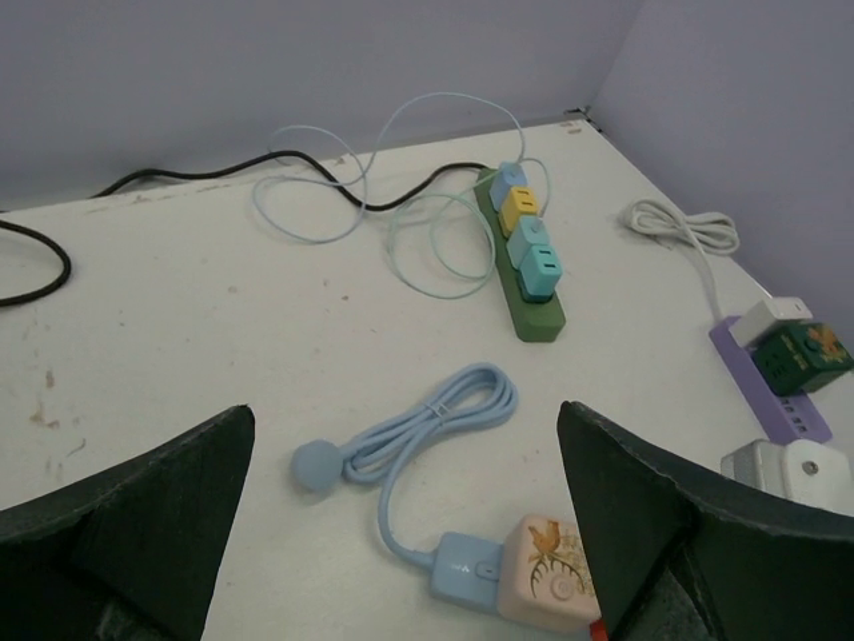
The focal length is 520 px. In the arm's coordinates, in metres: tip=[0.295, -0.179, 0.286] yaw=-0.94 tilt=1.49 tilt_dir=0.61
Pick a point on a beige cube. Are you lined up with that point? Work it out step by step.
Beige cube: pixel (547, 593)
Spot straight below the gripper: (337, 591)
Error right in the image ~ 0.125 m
Error up in the image ~ -0.011 m
Image right, in the arm's axes = (cos(yaw), sin(yaw)) = (cos(-0.94), sin(-0.94)) = (0.590, -0.808)
Image up, in the arm's axes = (-sin(yaw), cos(yaw)) = (0.808, 0.590)
Move = error right * image right + error up * image up = 0.125 * (0.590, -0.808) + (-0.011) * (0.808, 0.590) = (0.065, -0.107) m
Goal = tip + move = (0.295, -0.179) + (0.065, -0.107) = (0.360, -0.286) m
Length of the move = sqrt(0.065**2 + (-0.107)**2) = 0.125 m
Lined up (within 0.02 m)? 0.125 >= 0.02, so no
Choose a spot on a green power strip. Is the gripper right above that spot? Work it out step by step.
Green power strip: pixel (538, 321)
Spot straight below the gripper: (337, 591)
Error right in the image ~ 0.174 m
Error up in the image ~ 0.250 m
Image right, in the arm's axes = (cos(yaw), sin(yaw)) = (cos(-0.94), sin(-0.94)) = (0.590, -0.808)
Image up, in the arm's axes = (-sin(yaw), cos(yaw)) = (0.808, 0.590)
Move = error right * image right + error up * image up = 0.174 * (0.590, -0.808) + 0.250 * (0.808, 0.590) = (0.305, 0.007) m
Goal = tip + move = (0.295, -0.179) + (0.305, 0.007) = (0.600, -0.172) m
Length of the move = sqrt(0.305**2 + 0.007**2) = 0.305 m
Lined up (within 0.02 m)? 0.305 >= 0.02, so no
